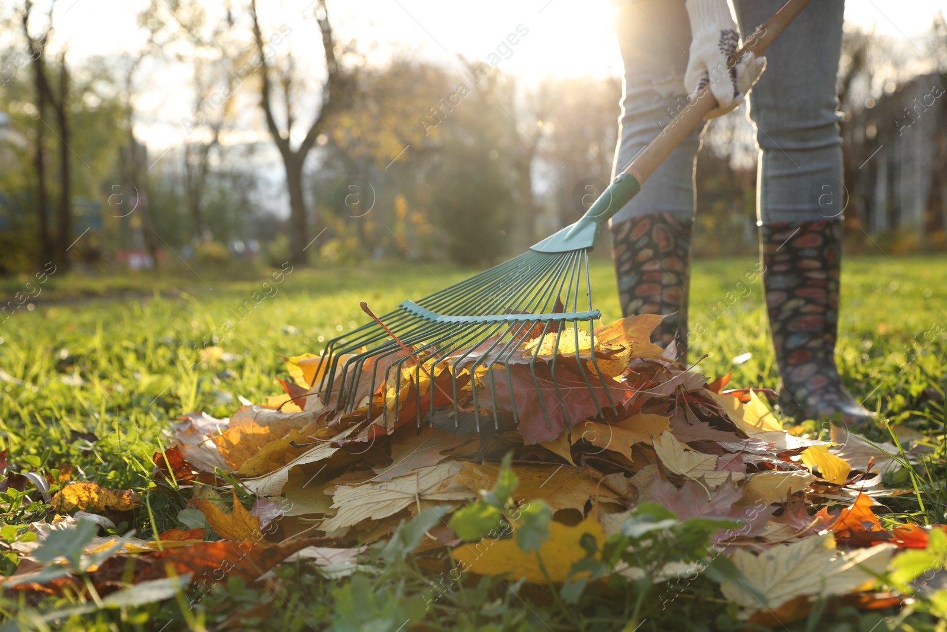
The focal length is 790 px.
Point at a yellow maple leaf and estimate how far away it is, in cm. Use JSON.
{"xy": [804, 571], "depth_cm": 67.1}
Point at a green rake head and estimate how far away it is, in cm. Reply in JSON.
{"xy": [481, 327], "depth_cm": 99.5}
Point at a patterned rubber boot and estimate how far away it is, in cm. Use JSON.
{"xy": [806, 317], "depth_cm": 130.0}
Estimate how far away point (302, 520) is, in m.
0.818
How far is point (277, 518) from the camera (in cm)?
81.8
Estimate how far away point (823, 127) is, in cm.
128.6
